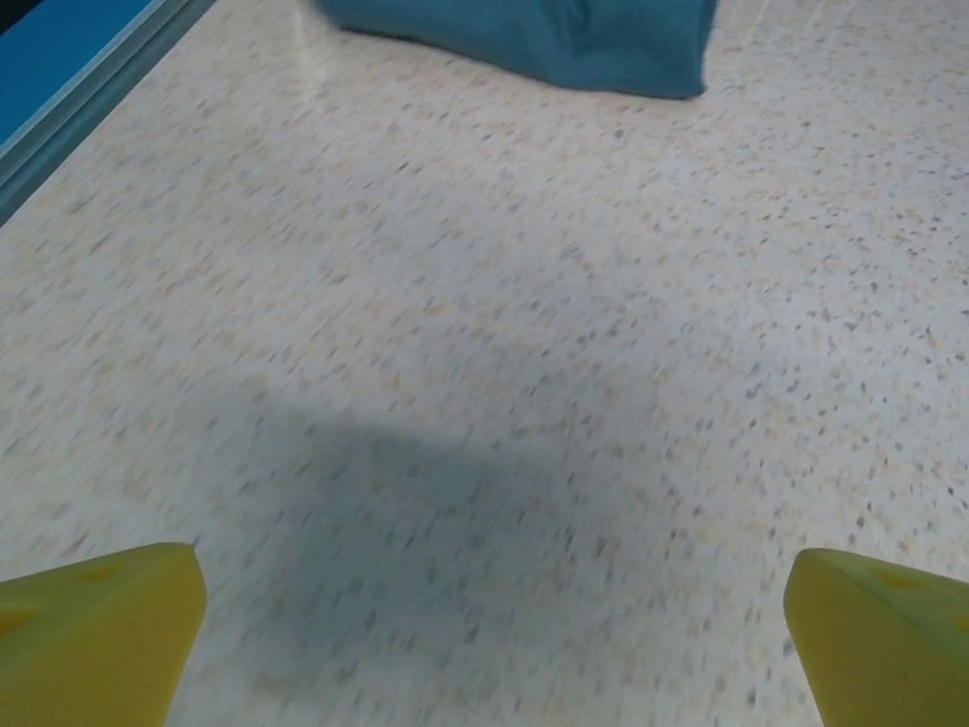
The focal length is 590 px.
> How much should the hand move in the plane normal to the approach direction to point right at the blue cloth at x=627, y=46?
right 5.9 cm, up 8.0 cm
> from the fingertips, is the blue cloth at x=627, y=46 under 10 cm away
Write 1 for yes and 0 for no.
0
